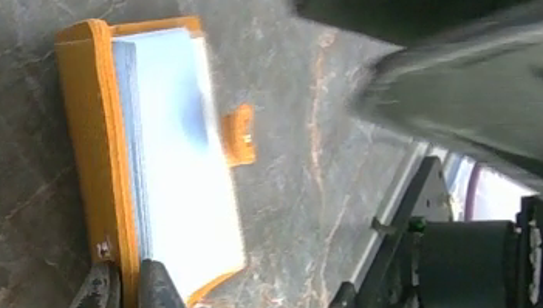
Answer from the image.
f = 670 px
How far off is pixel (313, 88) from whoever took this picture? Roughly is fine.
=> Depth: 0.37 meters.
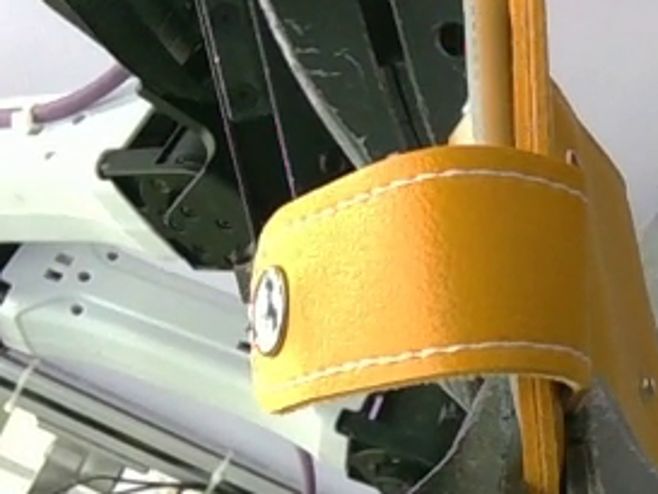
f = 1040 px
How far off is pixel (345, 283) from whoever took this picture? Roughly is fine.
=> Depth: 0.10 meters.
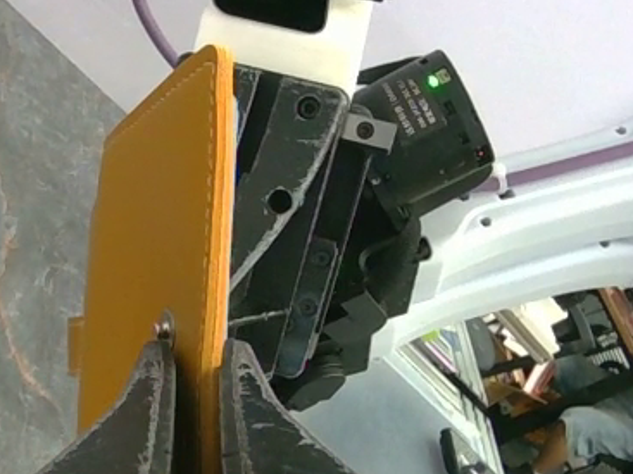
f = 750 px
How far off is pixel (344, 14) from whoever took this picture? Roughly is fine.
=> Depth: 0.27 meters.
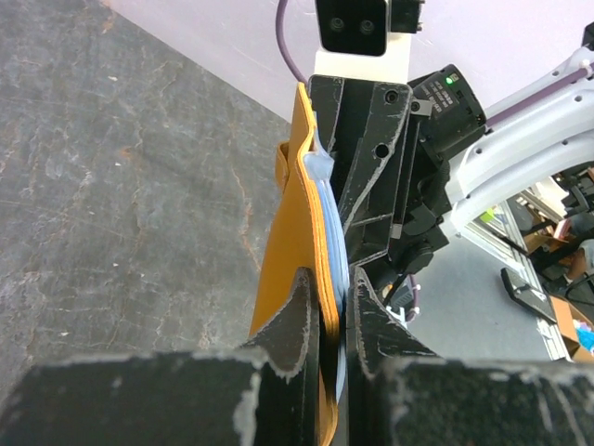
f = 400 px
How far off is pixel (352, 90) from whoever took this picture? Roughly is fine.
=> Depth: 0.24 meters.
